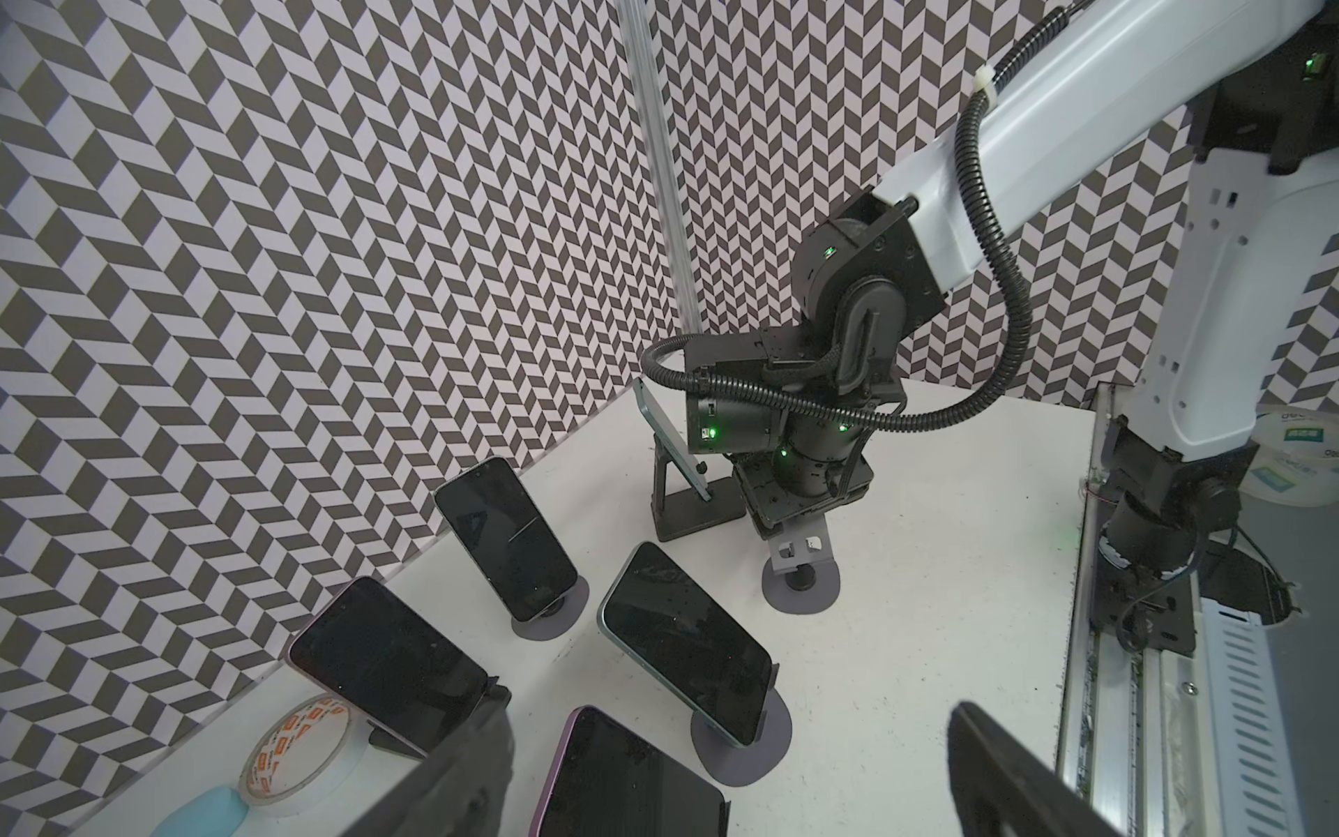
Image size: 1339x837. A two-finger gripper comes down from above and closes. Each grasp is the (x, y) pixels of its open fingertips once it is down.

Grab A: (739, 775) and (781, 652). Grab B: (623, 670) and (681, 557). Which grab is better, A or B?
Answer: B

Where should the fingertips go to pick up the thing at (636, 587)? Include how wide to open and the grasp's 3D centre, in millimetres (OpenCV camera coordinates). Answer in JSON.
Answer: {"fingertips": [[622, 671], [687, 558]], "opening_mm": 89, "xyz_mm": [-43, 101, 327]}

